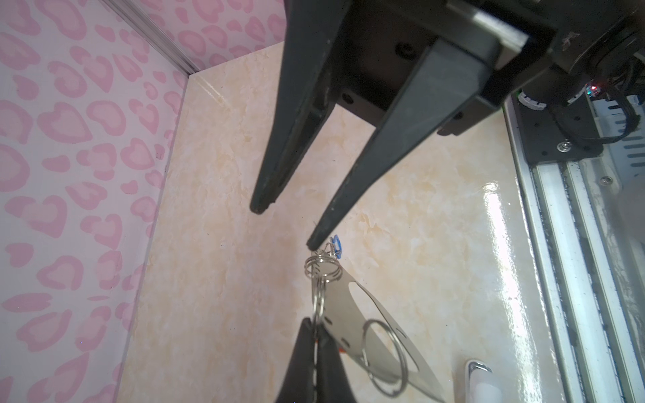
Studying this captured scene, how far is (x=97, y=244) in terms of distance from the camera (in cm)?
46.7

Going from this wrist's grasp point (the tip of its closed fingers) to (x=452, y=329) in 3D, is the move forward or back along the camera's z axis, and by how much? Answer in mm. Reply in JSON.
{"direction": "forward", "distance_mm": 193}

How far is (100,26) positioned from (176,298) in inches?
22.71

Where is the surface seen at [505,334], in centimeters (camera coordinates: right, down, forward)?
(22.8, 14.8, 26.8)

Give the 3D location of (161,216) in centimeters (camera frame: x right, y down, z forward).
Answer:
(-36.5, 3.4, 54.5)

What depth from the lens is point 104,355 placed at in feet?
1.53

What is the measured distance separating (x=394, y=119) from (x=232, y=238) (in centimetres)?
42.9

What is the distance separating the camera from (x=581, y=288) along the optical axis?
255 millimetres

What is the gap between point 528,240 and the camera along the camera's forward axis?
0.929ft

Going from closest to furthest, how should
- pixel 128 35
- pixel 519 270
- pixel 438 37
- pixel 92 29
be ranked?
pixel 438 37, pixel 519 270, pixel 92 29, pixel 128 35

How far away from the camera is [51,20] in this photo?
42.3 cm

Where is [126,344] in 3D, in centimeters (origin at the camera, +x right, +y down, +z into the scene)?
(-40.5, 29.0, 48.9)

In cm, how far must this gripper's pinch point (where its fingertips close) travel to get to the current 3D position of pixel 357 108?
10.9

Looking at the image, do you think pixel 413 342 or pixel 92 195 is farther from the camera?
pixel 92 195

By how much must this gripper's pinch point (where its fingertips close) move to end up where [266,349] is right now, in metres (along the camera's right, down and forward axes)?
(-0.075, 0.173, 0.273)

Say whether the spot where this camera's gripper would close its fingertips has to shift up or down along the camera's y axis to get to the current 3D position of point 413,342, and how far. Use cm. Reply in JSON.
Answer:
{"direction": "down", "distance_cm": 12.3}

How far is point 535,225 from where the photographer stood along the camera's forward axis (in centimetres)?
28.5

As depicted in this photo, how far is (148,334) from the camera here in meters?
0.46

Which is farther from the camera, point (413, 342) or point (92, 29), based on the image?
point (92, 29)

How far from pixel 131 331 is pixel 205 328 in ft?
0.68

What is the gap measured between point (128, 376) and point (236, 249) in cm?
33.1

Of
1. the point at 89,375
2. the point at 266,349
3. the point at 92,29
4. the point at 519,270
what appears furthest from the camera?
the point at 92,29

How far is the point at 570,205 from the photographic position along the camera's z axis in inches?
11.09

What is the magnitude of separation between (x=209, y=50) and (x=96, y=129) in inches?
13.83

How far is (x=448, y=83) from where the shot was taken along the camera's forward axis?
70mm

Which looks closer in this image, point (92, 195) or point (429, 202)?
point (429, 202)

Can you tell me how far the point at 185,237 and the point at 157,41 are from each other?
49.5 centimetres
